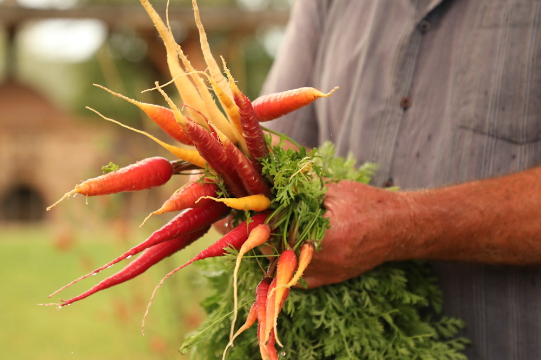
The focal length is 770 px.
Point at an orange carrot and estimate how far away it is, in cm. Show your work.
Location: (126, 179)
Edges: (47, 208), (171, 167)
Size in pixels = √((171 − 47)² + (208 − 167)²) = 131 px
Real size ≈ 11.5 cm
Distance from the camera = focal length × real size / size in pixels = 770 × 11.5 / 131 = 67.6 cm
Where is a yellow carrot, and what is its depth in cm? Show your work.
Location: (171, 148)
Edges: (86, 107), (205, 164)
Size in pixels = √((205 − 86)² + (164 − 107)²) = 132 px
Real size ≈ 11.9 cm
Distance from the camera = focal length × real size / size in pixels = 770 × 11.9 / 132 = 69.4 cm
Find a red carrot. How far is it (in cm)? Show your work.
Location: (169, 233)
Edges: (48, 296), (225, 205)
Size in pixels = √((225 − 48)² + (296 − 205)²) = 199 px
Real size ≈ 18.1 cm
Distance from the camera = focal length × real size / size in pixels = 770 × 18.1 / 199 = 70.0 cm
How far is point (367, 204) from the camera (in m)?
0.677
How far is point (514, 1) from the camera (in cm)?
76.1
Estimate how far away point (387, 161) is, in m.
0.827
